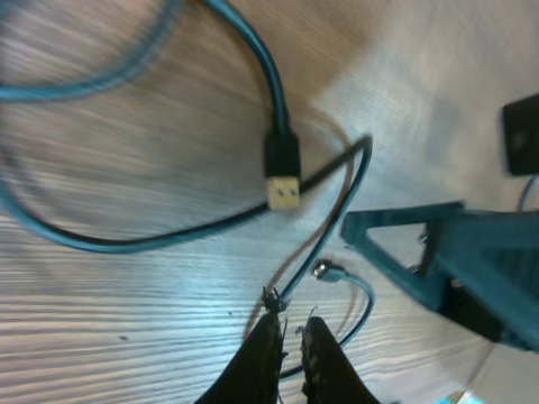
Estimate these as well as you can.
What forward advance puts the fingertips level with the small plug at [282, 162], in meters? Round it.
0.11 m.
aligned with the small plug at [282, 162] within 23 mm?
Yes.
